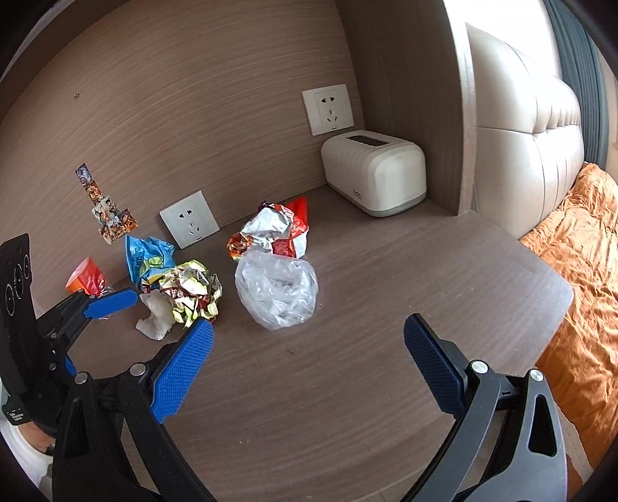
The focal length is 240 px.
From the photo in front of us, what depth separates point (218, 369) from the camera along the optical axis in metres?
0.203

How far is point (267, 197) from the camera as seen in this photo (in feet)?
1.385

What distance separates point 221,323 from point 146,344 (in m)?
0.123

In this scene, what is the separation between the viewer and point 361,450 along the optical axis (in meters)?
0.124

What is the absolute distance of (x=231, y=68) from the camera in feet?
0.888

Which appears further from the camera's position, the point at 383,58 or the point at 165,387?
the point at 383,58

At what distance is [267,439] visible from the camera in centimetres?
14.3

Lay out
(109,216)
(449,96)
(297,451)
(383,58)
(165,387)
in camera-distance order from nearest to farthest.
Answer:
1. (165,387)
2. (297,451)
3. (449,96)
4. (383,58)
5. (109,216)

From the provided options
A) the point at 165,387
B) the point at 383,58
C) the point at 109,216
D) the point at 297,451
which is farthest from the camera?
the point at 109,216

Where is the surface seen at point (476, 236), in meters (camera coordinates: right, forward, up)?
(0.219, 0.252, 0.023)

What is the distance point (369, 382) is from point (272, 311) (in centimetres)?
10.9

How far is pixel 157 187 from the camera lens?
1.090 feet

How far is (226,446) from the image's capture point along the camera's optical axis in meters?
0.140

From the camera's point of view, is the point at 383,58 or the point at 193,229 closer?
the point at 383,58

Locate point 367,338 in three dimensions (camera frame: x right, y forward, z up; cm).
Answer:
(5.3, 19.7, -7.6)

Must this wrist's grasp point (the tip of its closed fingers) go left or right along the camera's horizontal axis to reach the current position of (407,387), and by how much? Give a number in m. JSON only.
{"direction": "right", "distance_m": 0.077}

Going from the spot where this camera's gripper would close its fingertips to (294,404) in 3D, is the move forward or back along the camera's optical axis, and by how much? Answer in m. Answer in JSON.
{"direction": "forward", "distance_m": 0.036}

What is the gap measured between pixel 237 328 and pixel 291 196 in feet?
0.910

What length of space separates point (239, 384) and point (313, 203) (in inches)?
12.10

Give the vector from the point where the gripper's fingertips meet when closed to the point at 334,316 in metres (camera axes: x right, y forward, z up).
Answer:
(0.024, 0.095, -0.025)

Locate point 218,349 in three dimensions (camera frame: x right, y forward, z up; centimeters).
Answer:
(-9.5, 22.2, -10.1)

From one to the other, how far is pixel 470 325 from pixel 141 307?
434 mm

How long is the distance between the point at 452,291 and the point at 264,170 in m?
0.342

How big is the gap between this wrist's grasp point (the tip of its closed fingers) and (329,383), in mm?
85

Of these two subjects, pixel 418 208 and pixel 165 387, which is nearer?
pixel 165 387

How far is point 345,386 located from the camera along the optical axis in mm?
169

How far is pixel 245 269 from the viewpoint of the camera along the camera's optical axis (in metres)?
0.241
